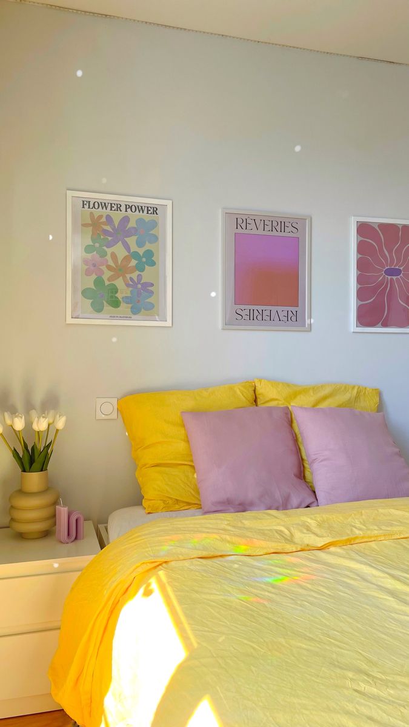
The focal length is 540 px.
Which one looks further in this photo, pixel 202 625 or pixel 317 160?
pixel 317 160

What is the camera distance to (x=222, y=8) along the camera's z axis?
7.55ft

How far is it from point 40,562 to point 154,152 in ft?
5.73

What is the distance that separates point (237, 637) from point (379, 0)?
2.43 meters

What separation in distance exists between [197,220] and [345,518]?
1450 millimetres

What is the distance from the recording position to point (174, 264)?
2443 mm

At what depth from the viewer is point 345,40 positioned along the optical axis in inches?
100.0

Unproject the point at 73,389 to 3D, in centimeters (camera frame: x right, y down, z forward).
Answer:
(-56, 11, 230)

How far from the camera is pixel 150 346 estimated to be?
94.8 inches

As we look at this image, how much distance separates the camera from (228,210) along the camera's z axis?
2504 mm

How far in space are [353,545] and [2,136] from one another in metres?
2.04

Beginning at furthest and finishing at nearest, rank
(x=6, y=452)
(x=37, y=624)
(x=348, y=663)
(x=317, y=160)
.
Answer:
(x=317, y=160) > (x=6, y=452) > (x=37, y=624) > (x=348, y=663)

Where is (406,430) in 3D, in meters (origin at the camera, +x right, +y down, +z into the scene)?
(1.04, 0.34, 2.78)

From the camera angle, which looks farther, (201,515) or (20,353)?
(20,353)

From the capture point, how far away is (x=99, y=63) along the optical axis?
7.71ft

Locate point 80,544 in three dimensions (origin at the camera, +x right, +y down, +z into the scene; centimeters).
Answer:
(-44, 65, 194)

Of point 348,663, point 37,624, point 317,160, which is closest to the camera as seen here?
point 348,663

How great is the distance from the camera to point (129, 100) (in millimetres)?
2385

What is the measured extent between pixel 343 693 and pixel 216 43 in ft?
8.48

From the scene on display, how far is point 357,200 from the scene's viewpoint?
271 centimetres

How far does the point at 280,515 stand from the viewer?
1.76 m

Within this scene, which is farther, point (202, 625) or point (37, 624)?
point (37, 624)

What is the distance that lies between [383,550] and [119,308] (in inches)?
56.1
